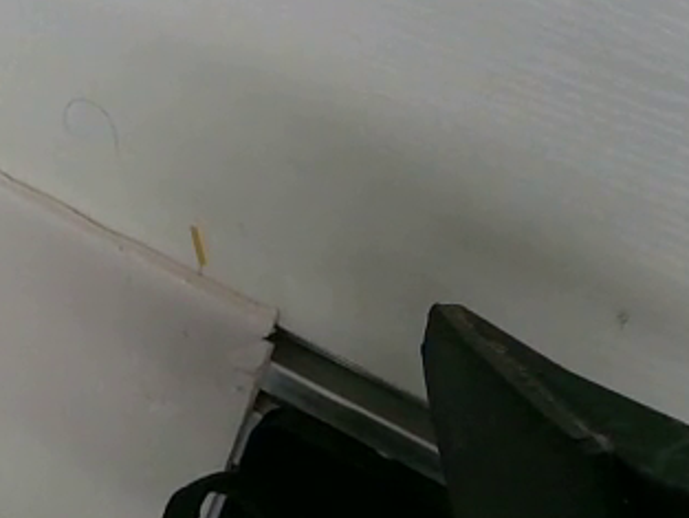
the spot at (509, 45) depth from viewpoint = 20.6 centimetres.
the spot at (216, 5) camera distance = 22.4 centimetres.
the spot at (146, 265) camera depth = 25.3 centimetres.
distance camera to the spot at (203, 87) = 23.3 centimetres.
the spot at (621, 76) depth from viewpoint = 20.2 centimetres.
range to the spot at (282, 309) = 24.8 centimetres.
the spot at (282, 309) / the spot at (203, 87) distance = 6.7 centimetres.
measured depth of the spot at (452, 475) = 13.6 centimetres.
